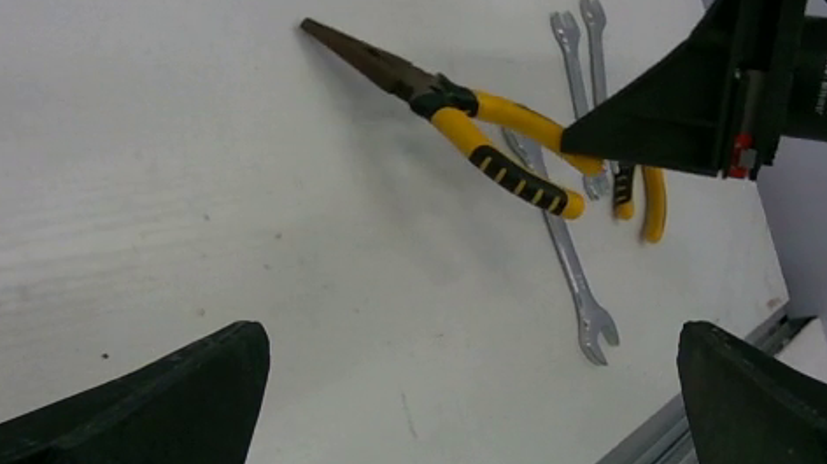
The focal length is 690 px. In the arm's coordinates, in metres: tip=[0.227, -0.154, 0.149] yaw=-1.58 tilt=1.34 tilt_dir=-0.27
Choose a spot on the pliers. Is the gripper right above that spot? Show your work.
Pliers: pixel (475, 137)
Where the gripper would land: (163, 405)
Gap right in the image ≈ 0.095 m
Gap up in the image ≈ 0.126 m
Image right, in the arm's axes = (cos(yaw), sin(yaw)) = (cos(-1.58), sin(-1.58)) = (-0.009, -1.000)
Image up, in the arm's axes = (-sin(yaw), cos(yaw)) = (1.000, -0.009)
Move = gap right · image right + gap up · image up = 0.095 · (-0.009, -1.000) + 0.126 · (1.000, -0.009) = (0.125, -0.096) m
Goal = tip + move = (0.227, -0.154) + (0.125, -0.096) = (0.352, -0.250) m
Distance to move = √(0.125² + (-0.096)²) = 0.158 m
Lined up (within 0.02 m)? 0.158 ≥ 0.02, so no
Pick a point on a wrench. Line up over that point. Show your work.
Wrench: pixel (572, 277)
Where the gripper would land: (163, 405)
Gap right in the image ≈ 0.251 m
Gap up in the image ≈ 0.109 m
Image right, in the arm's axes = (cos(yaw), sin(yaw)) = (cos(-1.58), sin(-1.58)) = (-0.009, -1.000)
Image up, in the arm's axes = (-sin(yaw), cos(yaw)) = (1.000, -0.009)
Move = gap right · image right + gap up · image up = 0.251 · (-0.009, -1.000) + 0.109 · (1.000, -0.009) = (0.107, -0.252) m
Goal = tip + move = (0.227, -0.154) + (0.107, -0.252) = (0.334, -0.406) m
Distance to move = √(0.107² + (-0.252)²) = 0.274 m
Already lined up (within 0.02 m)? 0.274 ≥ 0.02, so no
